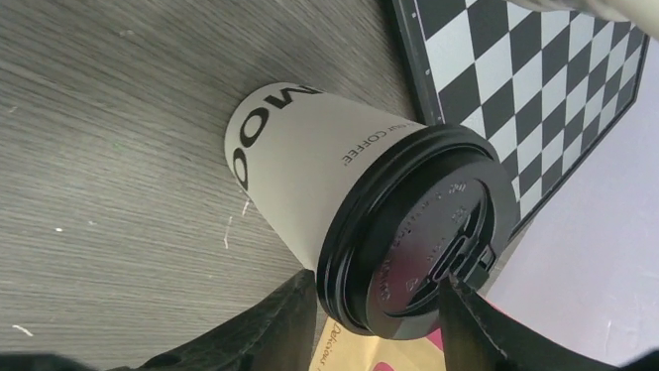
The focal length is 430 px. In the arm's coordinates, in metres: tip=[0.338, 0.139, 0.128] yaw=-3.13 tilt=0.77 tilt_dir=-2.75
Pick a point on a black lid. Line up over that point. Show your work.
Black lid: at (426, 217)
Spot straight below the gripper: (376, 280)
Gap right in the picture ≈ 0.011 m
Gap up in the picture ≈ 0.027 m
Picture right, in the arm's axes = (cos(yaw), sin(yaw)) = (cos(-3.13), sin(-3.13)) = (-1.000, -0.012)
Picture up, in the arm's axes = (-sin(yaw), cos(yaw)) = (0.012, -1.000)
Move = gap right · picture right + gap up · picture up = 0.011 · (-1.000, -0.012) + 0.027 · (0.012, -1.000) = (-0.011, -0.027) m
Goal = tip + move = (0.338, 0.139) + (-0.011, -0.027) = (0.327, 0.112) m
Length of the move = √((-0.011)² + (-0.027)²) = 0.029 m
Already lined up (within 0.02 m)? 0.029 ≥ 0.02, so no
